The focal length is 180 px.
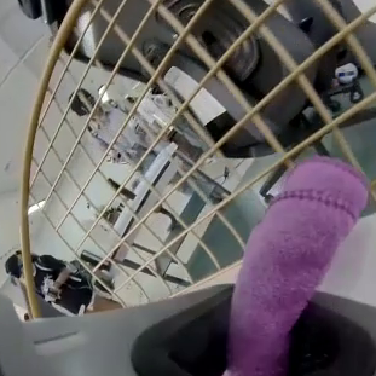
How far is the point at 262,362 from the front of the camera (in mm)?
62

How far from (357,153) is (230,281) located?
70.0cm

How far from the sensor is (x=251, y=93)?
0.381m

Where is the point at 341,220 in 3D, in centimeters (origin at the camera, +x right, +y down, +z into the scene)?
(5.9, 1.3, 5.4)

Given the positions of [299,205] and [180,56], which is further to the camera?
[180,56]

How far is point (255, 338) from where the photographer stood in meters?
0.064

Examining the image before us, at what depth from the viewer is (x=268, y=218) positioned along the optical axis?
0.233 feet

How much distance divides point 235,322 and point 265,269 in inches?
1.31

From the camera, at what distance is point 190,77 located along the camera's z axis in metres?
0.378

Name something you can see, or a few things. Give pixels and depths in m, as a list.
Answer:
- cloth (298, 242): 0.057 m

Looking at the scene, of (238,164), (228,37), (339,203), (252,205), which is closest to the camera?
(339,203)

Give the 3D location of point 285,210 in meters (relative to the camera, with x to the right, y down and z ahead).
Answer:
(0.039, 0.009, 0.066)

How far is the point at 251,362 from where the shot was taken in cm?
6.5

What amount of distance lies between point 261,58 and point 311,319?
433 mm

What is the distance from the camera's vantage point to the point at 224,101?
0.375m

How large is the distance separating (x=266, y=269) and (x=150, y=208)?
3.226ft

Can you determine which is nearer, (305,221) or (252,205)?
(305,221)

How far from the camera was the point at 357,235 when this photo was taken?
0.245ft
